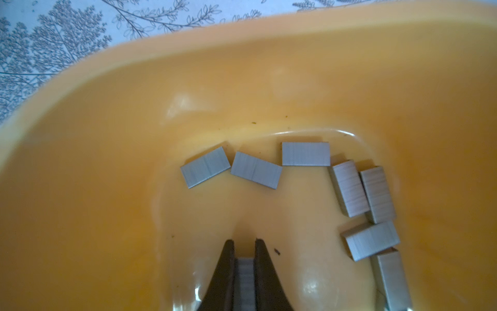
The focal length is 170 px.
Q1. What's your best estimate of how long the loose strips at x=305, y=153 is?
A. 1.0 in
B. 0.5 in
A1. A.

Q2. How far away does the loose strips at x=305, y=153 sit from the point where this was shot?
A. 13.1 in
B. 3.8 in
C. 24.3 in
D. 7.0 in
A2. B.

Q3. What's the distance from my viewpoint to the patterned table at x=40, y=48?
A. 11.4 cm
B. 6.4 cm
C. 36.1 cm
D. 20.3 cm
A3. A.

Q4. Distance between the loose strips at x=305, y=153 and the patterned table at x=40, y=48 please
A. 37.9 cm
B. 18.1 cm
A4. B.

